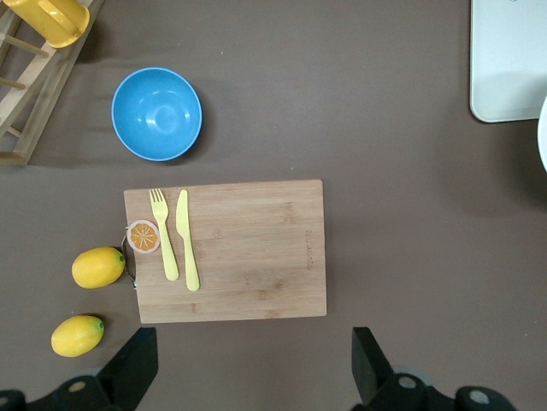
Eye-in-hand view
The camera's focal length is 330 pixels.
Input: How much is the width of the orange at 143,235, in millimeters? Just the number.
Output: 55
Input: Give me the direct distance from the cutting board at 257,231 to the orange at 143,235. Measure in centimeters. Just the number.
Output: 19.3
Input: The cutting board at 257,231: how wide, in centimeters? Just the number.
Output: 32.3
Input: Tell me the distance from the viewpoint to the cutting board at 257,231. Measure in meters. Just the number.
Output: 0.556
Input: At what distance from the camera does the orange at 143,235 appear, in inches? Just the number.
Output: 21.9
